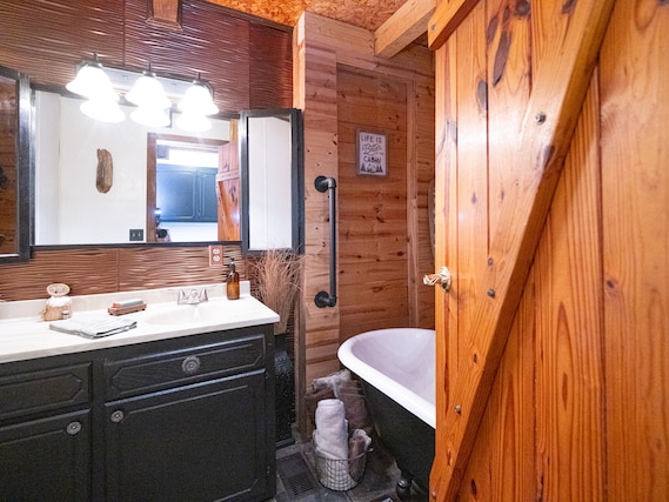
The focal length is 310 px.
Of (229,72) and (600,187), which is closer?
(600,187)

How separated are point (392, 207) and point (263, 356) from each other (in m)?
1.33

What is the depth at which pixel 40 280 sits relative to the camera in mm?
1341

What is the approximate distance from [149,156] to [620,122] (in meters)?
1.77

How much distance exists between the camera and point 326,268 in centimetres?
186

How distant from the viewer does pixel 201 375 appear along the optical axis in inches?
46.0

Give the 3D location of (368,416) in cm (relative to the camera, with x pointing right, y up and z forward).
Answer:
(18, -88, 163)

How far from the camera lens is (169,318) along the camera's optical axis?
1.43 m

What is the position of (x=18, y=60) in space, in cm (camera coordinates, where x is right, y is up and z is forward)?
(-136, 82, 132)

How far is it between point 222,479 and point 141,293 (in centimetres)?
91

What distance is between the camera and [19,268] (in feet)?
4.30

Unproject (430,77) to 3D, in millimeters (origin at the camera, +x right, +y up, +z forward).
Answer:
(684, 1237, 2188)

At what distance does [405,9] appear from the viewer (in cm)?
169

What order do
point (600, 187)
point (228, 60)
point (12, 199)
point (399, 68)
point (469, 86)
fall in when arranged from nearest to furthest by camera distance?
point (600, 187), point (469, 86), point (12, 199), point (228, 60), point (399, 68)

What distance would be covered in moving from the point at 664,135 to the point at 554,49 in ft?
0.72

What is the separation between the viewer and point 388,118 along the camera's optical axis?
6.92ft

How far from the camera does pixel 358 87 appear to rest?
201 centimetres

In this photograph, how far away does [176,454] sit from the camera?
3.73ft

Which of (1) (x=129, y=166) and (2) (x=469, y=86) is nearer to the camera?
(2) (x=469, y=86)

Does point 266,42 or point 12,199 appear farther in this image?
point 266,42

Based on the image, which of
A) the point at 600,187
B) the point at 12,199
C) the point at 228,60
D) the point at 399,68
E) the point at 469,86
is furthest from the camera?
the point at 399,68

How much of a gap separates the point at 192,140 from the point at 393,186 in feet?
4.20

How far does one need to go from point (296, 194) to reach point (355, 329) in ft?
3.11
